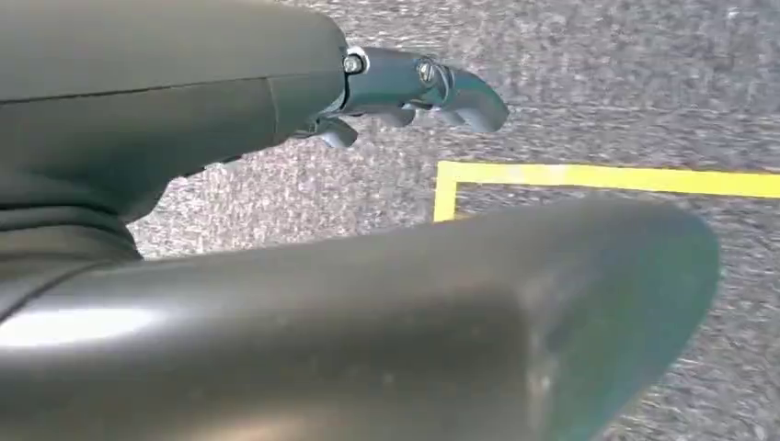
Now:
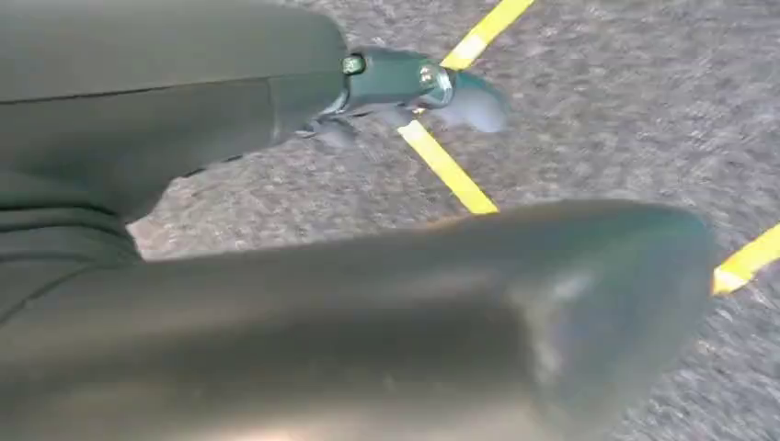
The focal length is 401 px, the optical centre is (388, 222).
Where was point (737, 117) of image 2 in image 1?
out of view
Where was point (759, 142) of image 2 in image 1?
out of view
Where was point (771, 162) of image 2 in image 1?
out of view
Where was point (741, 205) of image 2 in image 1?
out of view
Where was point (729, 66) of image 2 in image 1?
out of view
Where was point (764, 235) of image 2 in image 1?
out of view
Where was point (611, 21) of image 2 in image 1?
out of view
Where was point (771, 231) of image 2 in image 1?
out of view
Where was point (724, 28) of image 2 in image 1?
out of view
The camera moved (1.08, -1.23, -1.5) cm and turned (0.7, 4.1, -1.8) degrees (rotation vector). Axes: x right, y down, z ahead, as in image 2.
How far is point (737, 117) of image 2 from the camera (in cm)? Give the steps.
Same point in image 1: out of view, so can't triangulate
Depth by eye ≈ 65.2 cm
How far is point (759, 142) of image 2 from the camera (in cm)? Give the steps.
Same point in image 1: out of view, so can't triangulate
Depth by eye ≈ 64.5 cm
